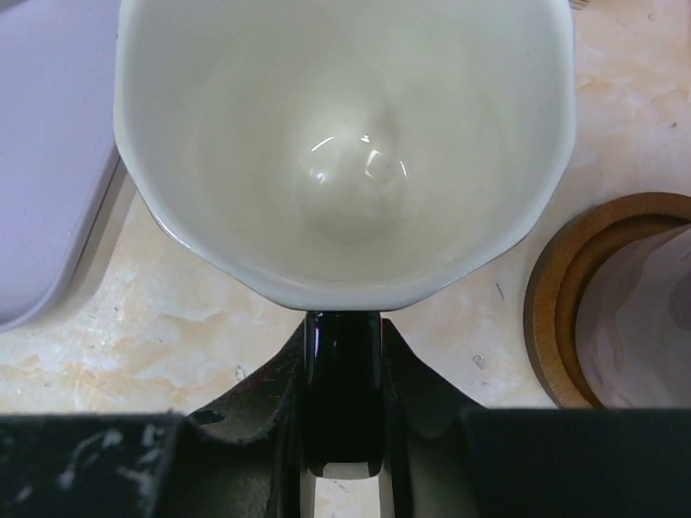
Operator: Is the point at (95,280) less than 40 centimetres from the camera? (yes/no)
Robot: yes
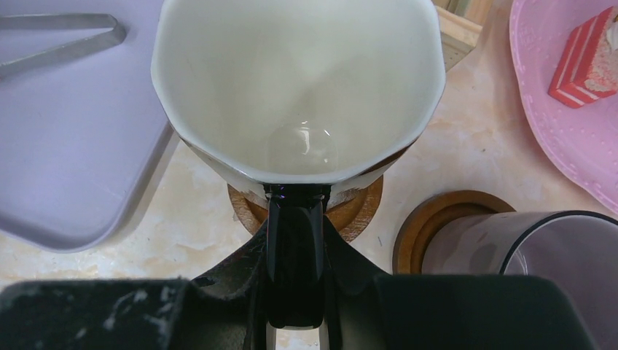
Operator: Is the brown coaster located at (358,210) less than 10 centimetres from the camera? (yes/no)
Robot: no
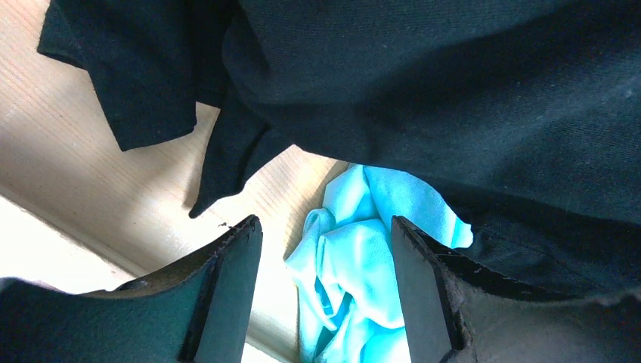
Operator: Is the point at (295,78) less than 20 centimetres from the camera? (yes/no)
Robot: yes
